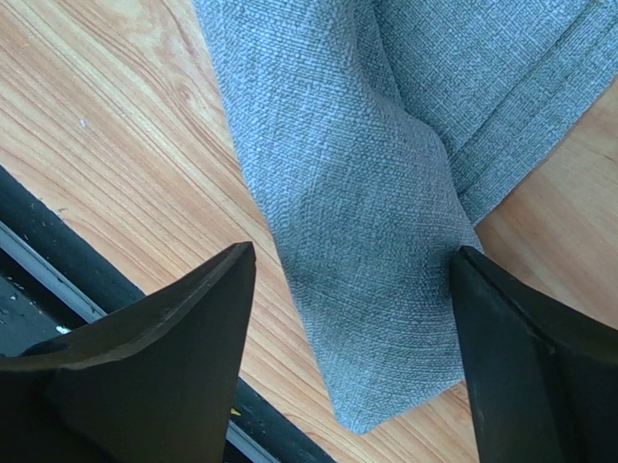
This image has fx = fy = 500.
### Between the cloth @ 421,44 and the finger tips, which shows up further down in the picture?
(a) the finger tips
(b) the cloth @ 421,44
a

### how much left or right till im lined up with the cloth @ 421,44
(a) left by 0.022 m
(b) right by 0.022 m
b

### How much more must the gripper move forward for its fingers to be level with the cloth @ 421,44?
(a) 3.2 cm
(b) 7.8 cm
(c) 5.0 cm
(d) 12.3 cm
c

